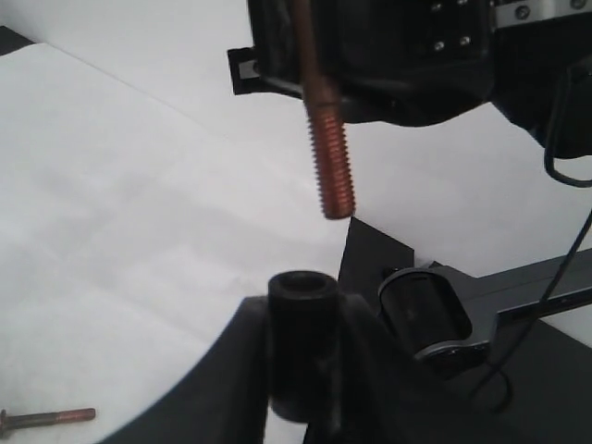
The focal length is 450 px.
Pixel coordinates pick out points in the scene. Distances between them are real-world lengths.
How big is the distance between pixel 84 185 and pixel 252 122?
28.2 cm

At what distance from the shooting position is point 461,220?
757 millimetres

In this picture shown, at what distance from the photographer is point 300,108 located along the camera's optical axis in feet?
2.324

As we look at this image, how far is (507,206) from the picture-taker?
72.2 centimetres

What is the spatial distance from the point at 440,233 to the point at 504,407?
280 mm

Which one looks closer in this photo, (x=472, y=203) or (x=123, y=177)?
(x=123, y=177)

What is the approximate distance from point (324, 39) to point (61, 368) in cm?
40.2

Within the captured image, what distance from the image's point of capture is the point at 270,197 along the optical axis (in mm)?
719

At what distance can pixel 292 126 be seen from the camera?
2.389ft

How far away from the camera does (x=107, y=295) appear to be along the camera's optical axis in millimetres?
473

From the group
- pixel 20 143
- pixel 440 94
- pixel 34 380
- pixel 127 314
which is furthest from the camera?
pixel 20 143

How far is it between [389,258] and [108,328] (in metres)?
0.461

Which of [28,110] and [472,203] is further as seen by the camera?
[472,203]

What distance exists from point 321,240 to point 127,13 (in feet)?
1.481

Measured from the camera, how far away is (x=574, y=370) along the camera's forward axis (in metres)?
0.755

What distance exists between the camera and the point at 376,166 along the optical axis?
2.419 feet

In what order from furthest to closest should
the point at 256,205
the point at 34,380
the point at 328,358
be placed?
1. the point at 256,205
2. the point at 34,380
3. the point at 328,358

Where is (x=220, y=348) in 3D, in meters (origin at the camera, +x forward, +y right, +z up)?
(0.088, -0.013, -0.028)

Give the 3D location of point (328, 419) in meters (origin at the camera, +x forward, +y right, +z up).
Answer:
(0.105, 0.009, -0.049)

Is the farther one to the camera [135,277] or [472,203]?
[472,203]

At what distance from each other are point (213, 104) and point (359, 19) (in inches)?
25.75

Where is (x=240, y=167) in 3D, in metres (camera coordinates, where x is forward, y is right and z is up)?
(0.741, -0.079, 0.062)

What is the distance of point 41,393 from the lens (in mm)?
380
